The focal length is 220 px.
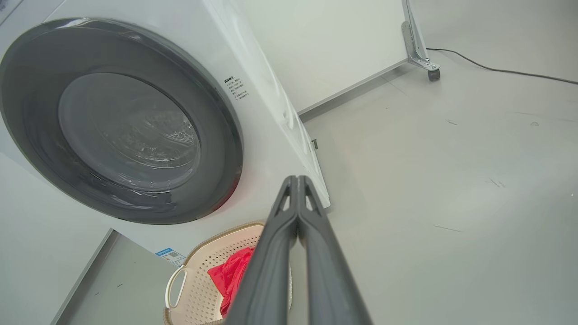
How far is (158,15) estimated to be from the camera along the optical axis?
34.3 cm

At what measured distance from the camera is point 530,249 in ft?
1.157

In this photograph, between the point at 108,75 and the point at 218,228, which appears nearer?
the point at 108,75

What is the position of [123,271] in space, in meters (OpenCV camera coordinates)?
(-0.708, 0.392, 0.934)

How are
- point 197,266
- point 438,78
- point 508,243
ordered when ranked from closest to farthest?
point 508,243 → point 197,266 → point 438,78

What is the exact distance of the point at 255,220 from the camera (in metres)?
0.610

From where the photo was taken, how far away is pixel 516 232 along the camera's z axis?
14.97 inches

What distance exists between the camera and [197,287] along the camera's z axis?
0.556 meters

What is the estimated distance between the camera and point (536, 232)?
0.363m

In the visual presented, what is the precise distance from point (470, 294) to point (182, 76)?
0.608 meters

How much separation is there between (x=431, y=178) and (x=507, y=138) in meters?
0.201

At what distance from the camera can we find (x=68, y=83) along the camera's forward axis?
38.0 cm

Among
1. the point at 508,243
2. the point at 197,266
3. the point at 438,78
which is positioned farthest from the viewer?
the point at 438,78

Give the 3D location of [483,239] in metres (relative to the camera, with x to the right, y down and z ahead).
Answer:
(0.360, 0.110, 0.400)

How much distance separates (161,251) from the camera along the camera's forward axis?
66.7cm

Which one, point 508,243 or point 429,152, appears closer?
point 508,243

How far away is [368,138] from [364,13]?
48.2 cm

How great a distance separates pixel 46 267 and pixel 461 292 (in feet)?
4.518

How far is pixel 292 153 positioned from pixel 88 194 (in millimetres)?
482

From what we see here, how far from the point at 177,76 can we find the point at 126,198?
0.337m

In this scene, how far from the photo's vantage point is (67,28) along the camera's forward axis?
12.33 inches

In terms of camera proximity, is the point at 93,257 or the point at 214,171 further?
the point at 93,257

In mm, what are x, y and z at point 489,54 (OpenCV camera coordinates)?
(723, -455, 764)
